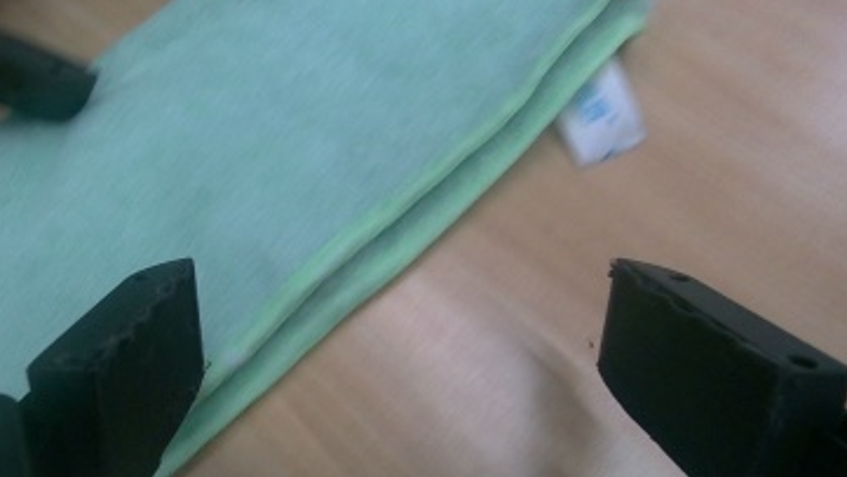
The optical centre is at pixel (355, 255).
Hey, could you tell me where the small white tag sits relative to the gripper camera? Give me x, y, z in centimetres, with the axes defined as x right, y forward, z up. Answer: 6.9, 14.3, 3.7
